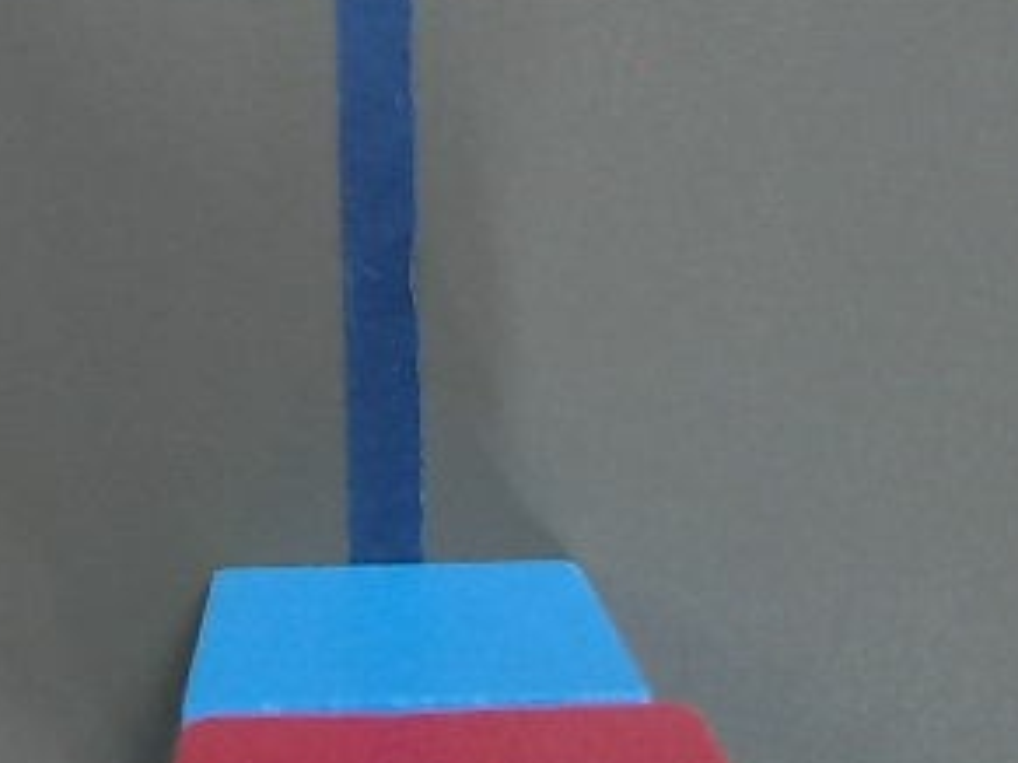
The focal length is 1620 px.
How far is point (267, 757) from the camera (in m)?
0.154
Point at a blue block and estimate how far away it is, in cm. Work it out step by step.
Location: (362, 666)
Endpoints: (197, 646), (613, 628)
Size in the image = √((613 - 197)² + (646 - 628)²) = 416 px
Real size ≈ 4.8 cm
Depth = focal length × real size / size in the image = 1620 × 4.8 / 416 = 18.7 cm
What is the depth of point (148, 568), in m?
0.215
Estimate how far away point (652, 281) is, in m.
0.214
